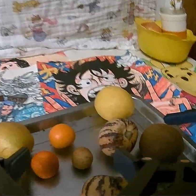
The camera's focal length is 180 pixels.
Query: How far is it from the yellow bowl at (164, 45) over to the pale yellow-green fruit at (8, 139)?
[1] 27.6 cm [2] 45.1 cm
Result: 2
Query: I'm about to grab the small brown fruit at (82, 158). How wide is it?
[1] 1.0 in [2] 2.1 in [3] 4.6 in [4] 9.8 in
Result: 1
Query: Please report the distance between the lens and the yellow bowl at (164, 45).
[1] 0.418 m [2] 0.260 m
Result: 1
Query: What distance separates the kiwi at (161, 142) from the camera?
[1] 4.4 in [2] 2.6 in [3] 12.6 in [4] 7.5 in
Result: 4
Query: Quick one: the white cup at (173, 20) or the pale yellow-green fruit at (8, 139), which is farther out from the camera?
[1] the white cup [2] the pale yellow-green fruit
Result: 1
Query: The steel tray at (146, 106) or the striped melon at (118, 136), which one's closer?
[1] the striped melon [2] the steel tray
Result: 1
